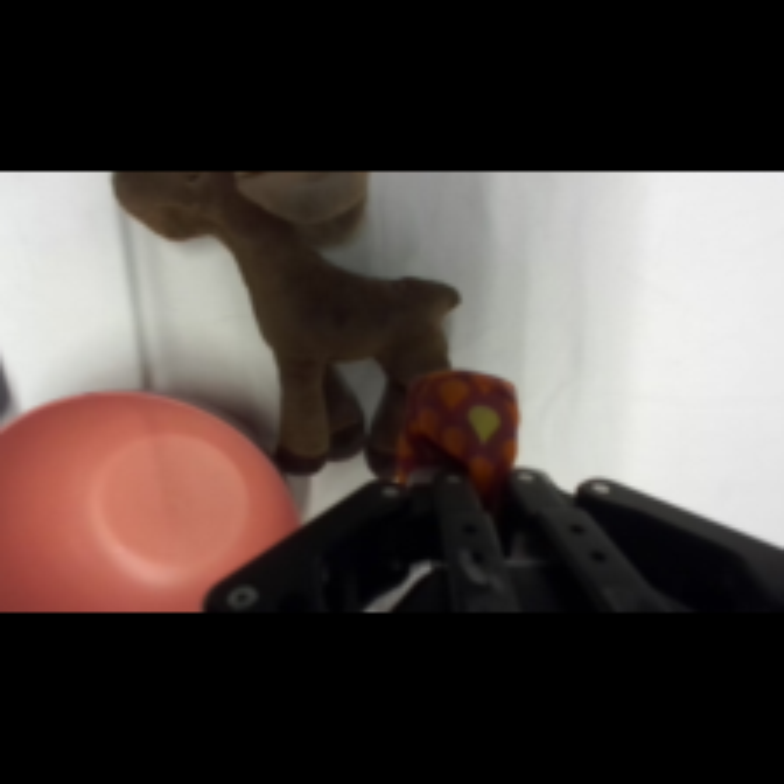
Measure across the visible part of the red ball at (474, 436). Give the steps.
Physical size ≈ 3.8 cm
Edge pixels: (404, 415), (514, 449)
Size in pixels = √((514 − 404)² + (449 − 415)²) = 115 px
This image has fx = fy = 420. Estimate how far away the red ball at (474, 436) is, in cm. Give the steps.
Distance from the camera = focal length × physical size / size in pixels = 420 × 3.8 / 115 = 13.9 cm
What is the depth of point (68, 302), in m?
0.247
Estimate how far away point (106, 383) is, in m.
0.258
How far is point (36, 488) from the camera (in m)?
0.242
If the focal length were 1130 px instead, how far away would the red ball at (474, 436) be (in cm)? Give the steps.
Distance from the camera = focal length × physical size / size in pixels = 1130 × 3.8 / 115 = 37.3 cm
